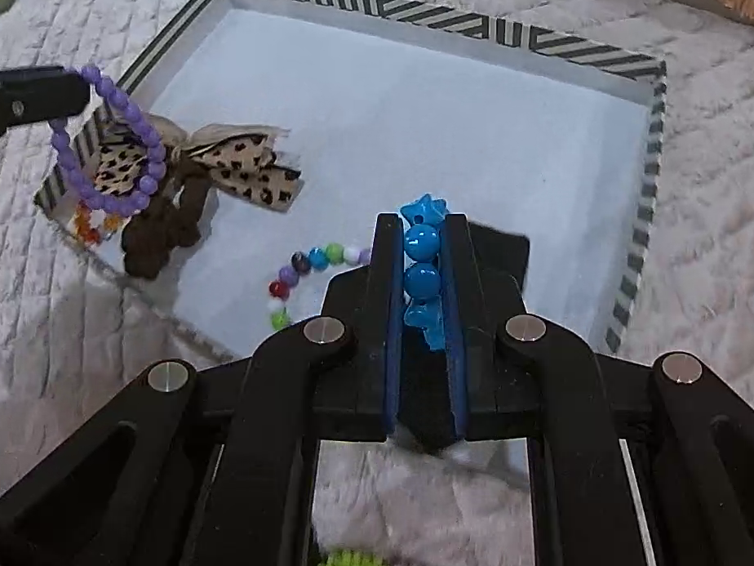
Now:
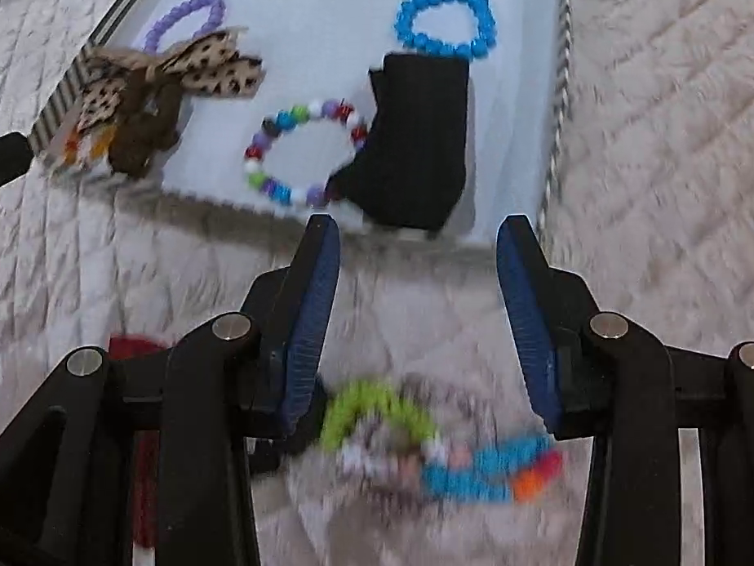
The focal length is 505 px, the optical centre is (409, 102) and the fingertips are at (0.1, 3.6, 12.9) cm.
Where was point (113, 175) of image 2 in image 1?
[122, 269]
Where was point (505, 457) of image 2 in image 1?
out of view
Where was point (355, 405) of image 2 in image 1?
out of view
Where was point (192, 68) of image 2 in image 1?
[221, 165]
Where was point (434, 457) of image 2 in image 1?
out of view
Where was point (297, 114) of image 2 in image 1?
[331, 255]
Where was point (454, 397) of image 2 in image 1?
out of view
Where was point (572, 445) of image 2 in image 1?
out of view
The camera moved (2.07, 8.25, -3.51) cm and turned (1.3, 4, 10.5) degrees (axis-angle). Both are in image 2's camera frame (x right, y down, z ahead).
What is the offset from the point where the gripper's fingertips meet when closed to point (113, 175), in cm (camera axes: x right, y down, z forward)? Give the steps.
Match in image 1: (122, 269)
Lens distortion: too large to triangulate
Depth: about 23.5 cm
Right of the camera: about -15.9 cm
Down from the camera: about 3.9 cm
From the fingertips = (right, down, depth) - fingertips = (-15.9, 3.9, 23.5) - (0.1, 3.6, 12.9) = (-16.0, 0.3, 10.6) cm
Between the fingers? no
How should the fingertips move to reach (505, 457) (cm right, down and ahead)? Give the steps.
Match in image 1: out of view, so can't triangulate
Depth: about 14.6 cm
Right of the camera: about 3.4 cm
Down from the camera: about 12.7 cm
From the fingertips = (right, down, depth) - fingertips = (3.4, 12.7, 14.6) - (0.1, 3.6, 12.9) = (3.3, 9.1, 1.7) cm
Between the fingers? no
